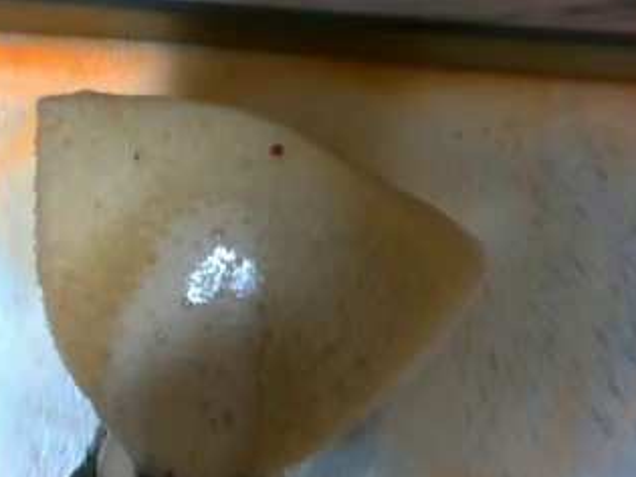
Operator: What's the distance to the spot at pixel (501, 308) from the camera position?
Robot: 136mm
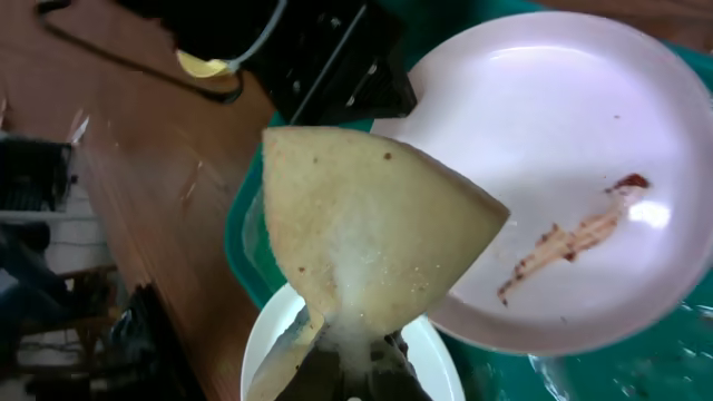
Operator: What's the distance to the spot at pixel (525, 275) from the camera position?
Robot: 206mm
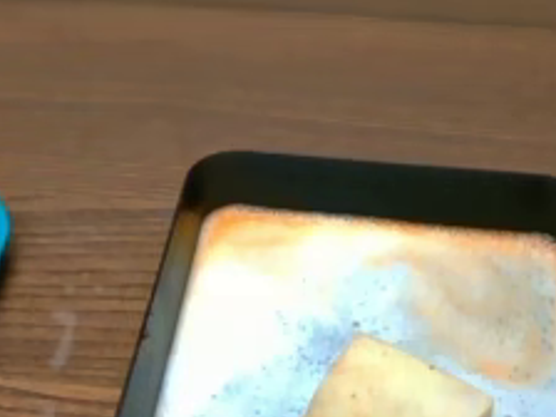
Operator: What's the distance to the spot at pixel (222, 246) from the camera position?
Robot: 369mm
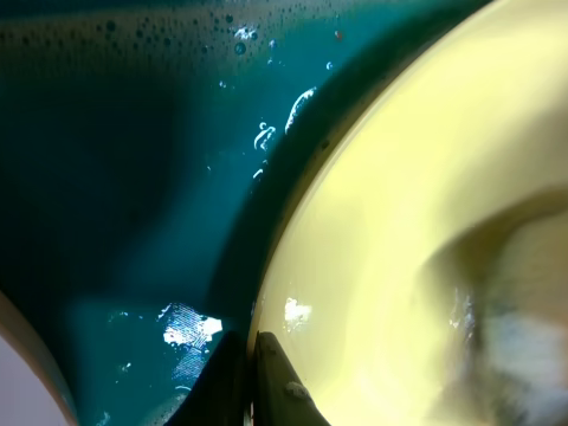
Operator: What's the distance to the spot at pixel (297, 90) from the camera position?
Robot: 87mm
